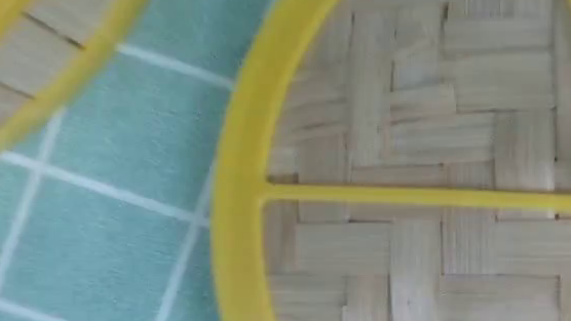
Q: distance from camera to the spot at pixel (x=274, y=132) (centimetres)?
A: Approximately 24.5 cm.
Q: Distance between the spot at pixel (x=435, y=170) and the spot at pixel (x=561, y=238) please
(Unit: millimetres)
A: Approximately 36 mm.
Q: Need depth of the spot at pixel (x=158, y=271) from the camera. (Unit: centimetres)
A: Approximately 27.2 cm.
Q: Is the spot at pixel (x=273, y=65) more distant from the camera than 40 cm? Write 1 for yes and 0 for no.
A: 0
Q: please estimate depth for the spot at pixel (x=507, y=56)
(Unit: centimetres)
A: Approximately 22.9 cm.
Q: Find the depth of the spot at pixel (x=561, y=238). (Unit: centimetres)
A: Approximately 22.1 cm.
